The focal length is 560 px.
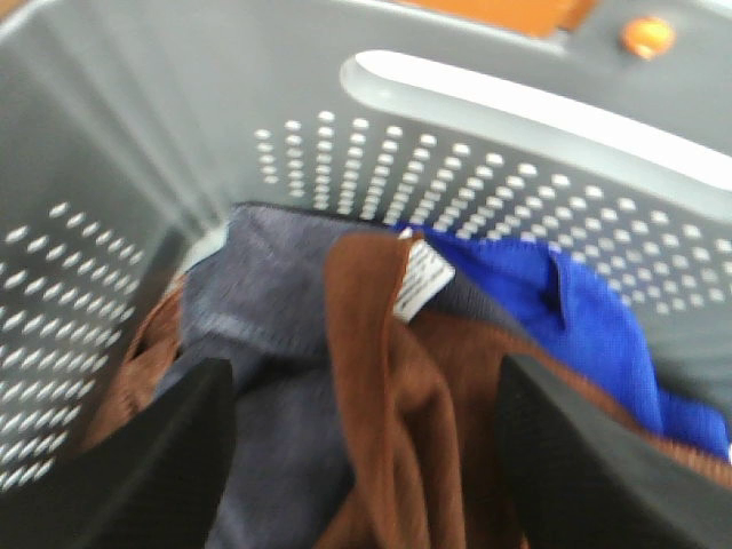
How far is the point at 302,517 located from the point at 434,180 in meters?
0.111

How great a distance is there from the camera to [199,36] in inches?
5.31

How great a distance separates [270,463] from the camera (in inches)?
6.83

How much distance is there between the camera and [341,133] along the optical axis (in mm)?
170

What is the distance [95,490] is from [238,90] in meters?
0.114

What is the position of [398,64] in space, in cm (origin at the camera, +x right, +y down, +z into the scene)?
(0.9, -4.7, 14.5)

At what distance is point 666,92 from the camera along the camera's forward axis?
0.119m

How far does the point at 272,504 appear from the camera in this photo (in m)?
0.167

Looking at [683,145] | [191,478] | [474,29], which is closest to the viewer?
[191,478]

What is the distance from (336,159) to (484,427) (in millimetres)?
101

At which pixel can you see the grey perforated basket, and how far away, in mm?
(480, 150), 162 mm

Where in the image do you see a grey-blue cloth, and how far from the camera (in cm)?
[269,332], 20.4 cm

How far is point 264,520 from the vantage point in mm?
165

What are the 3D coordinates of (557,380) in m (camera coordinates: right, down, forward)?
(0.036, 0.024, 0.105)

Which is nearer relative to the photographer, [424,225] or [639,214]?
[639,214]

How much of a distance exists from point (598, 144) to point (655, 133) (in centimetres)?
2.2

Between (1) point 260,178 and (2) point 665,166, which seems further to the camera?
(1) point 260,178

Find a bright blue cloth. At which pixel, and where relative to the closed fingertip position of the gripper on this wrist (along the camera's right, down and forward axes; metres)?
(583, 302), offset (0.086, -0.011, 0.102)

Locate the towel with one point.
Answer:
(383, 390)

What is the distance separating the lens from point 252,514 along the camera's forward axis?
0.542ft

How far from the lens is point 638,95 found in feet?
0.400
